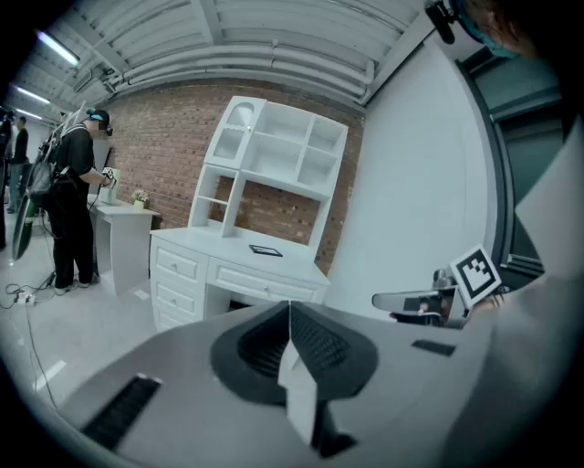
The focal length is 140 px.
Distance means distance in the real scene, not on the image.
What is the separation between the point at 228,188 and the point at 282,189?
0.52 meters

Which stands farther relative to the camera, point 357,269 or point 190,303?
point 357,269

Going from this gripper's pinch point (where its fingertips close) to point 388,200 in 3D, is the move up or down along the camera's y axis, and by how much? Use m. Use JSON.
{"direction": "up", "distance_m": 0.278}

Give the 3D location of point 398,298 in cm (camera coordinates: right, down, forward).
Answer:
(15.1, 9.1, 15.3)

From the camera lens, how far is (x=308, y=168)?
1.18 meters

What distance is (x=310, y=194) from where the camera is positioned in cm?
107.5

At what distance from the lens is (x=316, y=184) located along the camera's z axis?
1202mm

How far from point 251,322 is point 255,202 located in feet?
4.15

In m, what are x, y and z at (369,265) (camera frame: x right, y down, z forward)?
(0.534, 0.215, 0.845)

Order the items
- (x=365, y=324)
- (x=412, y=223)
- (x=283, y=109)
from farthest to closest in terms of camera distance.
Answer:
(x=283, y=109) > (x=412, y=223) > (x=365, y=324)

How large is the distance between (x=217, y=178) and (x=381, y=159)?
1.48 meters

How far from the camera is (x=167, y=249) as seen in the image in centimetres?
58.1

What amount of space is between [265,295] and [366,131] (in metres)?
1.88

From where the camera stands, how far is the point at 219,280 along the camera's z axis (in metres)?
0.62

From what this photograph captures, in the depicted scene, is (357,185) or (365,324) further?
(357,185)

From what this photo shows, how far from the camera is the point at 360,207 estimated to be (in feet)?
3.67

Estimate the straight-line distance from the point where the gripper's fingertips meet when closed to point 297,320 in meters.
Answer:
0.02

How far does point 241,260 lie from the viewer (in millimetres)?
635

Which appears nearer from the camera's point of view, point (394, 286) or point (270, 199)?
point (394, 286)

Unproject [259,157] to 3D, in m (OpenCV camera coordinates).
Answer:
(-0.277, -0.692, 1.144)

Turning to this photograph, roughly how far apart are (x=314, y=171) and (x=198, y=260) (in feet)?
3.75

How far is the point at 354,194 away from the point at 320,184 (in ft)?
1.21

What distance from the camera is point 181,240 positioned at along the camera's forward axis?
1.999 ft

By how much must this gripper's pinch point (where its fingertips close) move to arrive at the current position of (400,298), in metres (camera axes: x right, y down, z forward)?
(0.145, 0.036, 0.041)

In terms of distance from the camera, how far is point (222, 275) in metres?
0.62

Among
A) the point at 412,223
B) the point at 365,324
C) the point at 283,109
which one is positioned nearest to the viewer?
the point at 365,324

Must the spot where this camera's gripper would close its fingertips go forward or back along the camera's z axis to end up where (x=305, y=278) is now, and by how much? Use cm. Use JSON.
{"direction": "forward", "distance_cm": 55.0}
